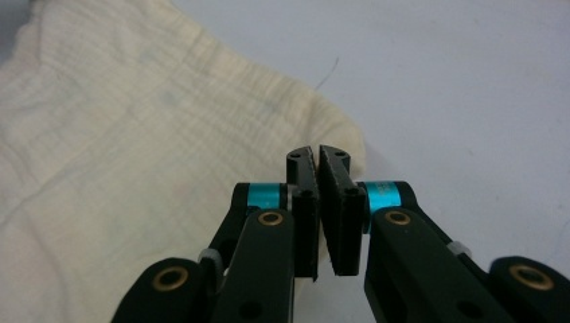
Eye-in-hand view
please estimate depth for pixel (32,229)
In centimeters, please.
15.2 cm

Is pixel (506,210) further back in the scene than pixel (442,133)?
No

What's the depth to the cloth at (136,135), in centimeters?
17.0 cm

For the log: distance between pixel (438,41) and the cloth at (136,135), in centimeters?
18.7 cm

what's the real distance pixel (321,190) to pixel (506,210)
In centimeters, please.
8.7 cm

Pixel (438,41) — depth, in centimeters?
17.2 cm

